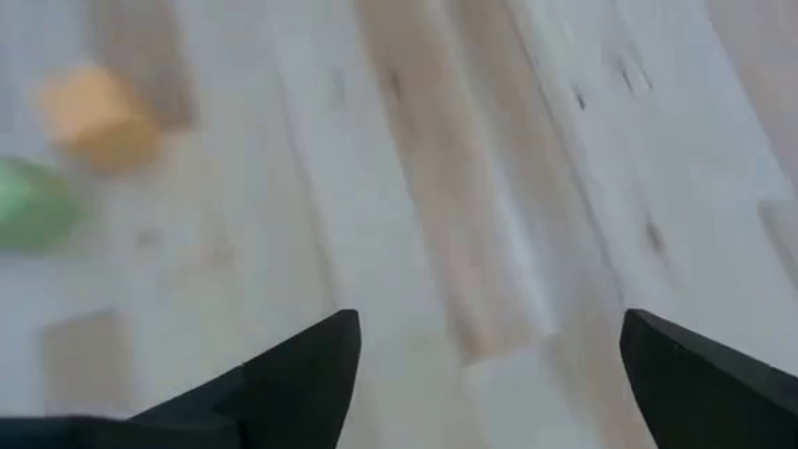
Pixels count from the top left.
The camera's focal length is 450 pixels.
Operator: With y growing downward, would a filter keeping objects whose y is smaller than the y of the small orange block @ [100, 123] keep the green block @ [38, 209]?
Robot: no
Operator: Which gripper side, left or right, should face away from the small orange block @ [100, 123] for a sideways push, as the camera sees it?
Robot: right
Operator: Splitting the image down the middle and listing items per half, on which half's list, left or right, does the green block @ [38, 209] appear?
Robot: left
